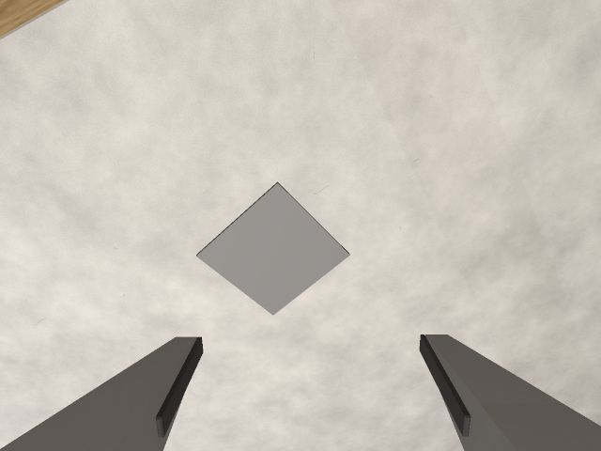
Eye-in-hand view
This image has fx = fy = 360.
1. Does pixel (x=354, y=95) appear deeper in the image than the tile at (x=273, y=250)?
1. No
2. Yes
1.
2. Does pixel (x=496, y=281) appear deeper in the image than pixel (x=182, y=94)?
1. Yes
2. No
1.
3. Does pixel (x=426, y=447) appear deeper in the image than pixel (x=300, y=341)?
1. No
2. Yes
2.
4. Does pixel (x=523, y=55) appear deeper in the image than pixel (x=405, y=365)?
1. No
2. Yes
1.
